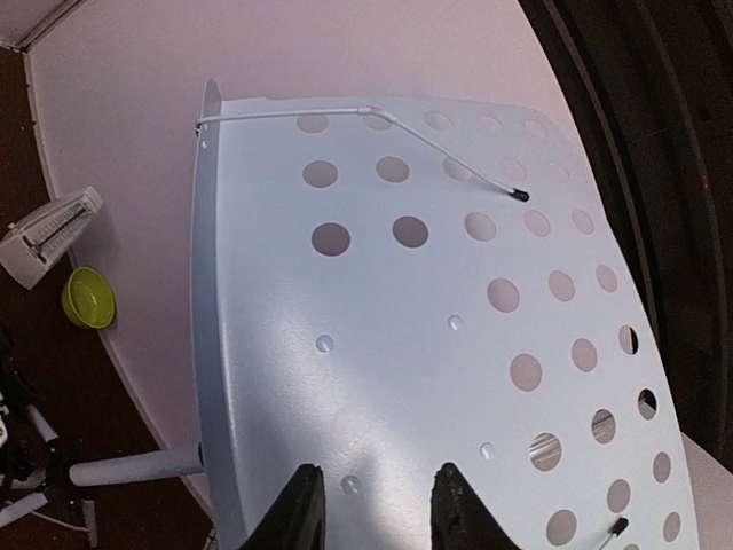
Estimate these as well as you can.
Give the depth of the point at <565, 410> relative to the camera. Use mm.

190 millimetres

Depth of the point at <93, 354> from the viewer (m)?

0.565 metres

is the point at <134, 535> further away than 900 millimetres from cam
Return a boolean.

False

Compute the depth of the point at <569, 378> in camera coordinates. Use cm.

20.0 centimetres

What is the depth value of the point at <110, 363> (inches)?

23.7 inches

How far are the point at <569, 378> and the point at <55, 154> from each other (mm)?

887 millimetres

